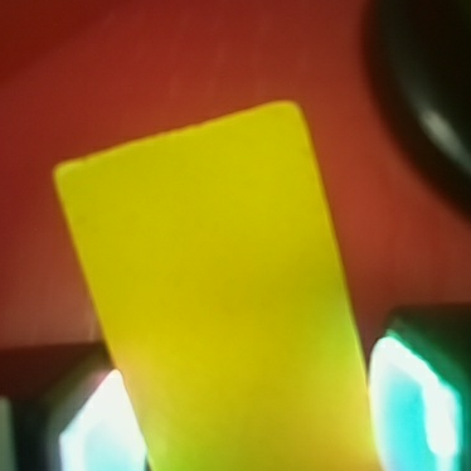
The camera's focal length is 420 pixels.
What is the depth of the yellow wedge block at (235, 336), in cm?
5.8
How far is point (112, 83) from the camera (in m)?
0.08
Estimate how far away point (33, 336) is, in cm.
6.6
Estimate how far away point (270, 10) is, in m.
0.08
